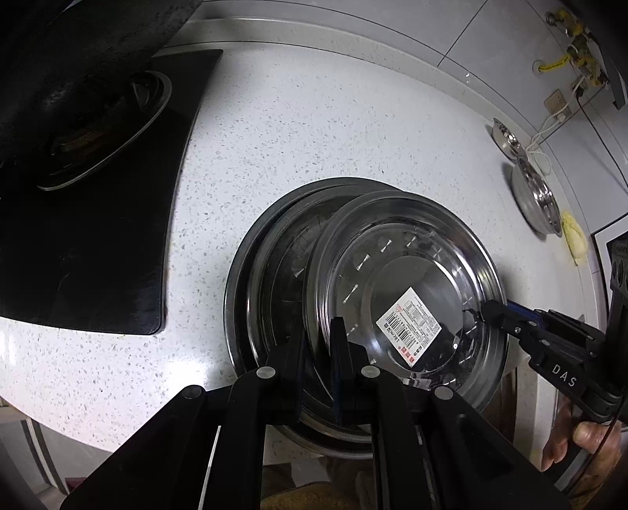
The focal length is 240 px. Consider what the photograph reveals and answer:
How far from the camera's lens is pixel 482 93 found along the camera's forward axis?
37.9 centimetres

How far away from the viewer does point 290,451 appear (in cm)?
12.6

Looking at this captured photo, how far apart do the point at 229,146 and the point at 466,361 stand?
0.852ft

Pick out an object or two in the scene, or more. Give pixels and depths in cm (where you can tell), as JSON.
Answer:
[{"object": "yellow sponge", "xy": [575, 235]}, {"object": "larger steel plate", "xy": [255, 275], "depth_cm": 12.9}, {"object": "barcode sticker", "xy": [410, 326], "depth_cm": 14.2}]

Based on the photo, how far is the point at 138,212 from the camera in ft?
0.462

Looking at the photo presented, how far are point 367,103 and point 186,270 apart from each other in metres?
0.295

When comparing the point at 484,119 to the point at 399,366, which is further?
the point at 484,119

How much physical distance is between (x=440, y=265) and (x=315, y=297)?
106mm

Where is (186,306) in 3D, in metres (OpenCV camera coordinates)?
(-0.083, 0.026, 0.139)

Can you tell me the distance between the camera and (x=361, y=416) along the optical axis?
0.066 m

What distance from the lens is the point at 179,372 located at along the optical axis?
124mm

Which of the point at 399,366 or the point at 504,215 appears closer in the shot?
the point at 399,366

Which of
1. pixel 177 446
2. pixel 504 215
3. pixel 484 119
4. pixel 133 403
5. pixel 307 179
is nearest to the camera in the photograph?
pixel 177 446

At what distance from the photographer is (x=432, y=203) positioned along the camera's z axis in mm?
155

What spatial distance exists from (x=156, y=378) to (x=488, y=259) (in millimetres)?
256

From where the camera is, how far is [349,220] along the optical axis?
0.451 ft

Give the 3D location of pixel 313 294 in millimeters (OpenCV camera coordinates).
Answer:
(-1, 14, 115)

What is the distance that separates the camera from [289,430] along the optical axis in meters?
0.105
